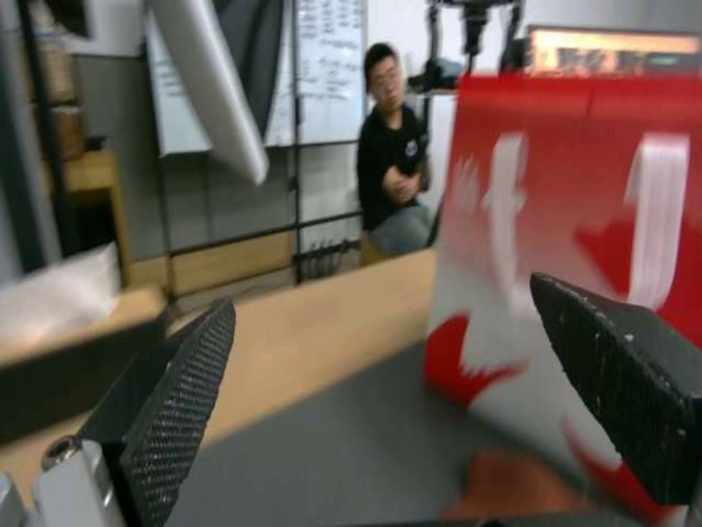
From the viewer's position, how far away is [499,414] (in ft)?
1.358

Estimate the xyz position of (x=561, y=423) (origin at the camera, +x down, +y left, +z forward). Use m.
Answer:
(0.124, -0.220, 0.370)

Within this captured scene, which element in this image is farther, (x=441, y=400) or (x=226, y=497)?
(x=441, y=400)

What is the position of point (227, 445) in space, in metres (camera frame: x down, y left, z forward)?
(0.140, 0.128, 0.368)

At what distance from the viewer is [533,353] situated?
37.9 centimetres

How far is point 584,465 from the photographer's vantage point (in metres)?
0.360

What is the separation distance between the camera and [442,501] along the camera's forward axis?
337mm

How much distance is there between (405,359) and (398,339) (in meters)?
0.041

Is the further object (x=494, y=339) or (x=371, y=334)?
(x=371, y=334)

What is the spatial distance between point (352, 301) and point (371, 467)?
0.283 metres

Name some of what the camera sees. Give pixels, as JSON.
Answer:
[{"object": "bag", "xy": [584, 220]}]

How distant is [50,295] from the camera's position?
0.412 meters

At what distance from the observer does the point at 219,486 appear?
0.331 meters

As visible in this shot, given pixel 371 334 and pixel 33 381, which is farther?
pixel 371 334

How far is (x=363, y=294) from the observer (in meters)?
0.649

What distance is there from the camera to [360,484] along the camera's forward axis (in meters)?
0.346

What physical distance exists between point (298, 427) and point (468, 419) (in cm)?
19.9

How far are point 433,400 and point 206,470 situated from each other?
264 millimetres
